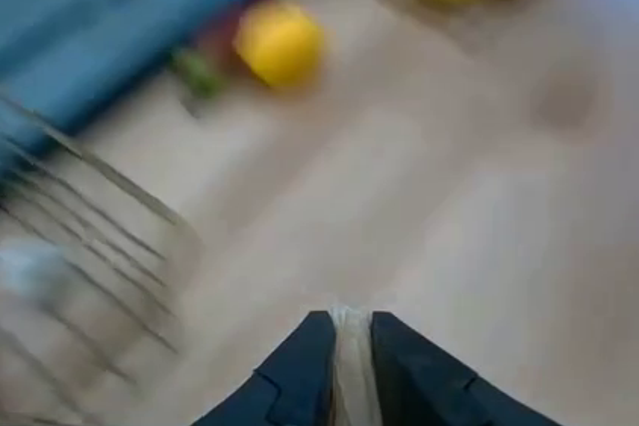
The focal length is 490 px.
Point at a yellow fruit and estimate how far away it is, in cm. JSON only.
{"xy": [280, 35], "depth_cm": 36.1}
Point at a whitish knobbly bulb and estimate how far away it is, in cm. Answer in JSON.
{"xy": [32, 267], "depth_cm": 28.3}
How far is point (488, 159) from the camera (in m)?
0.362
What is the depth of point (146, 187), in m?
0.342
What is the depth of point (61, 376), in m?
0.278
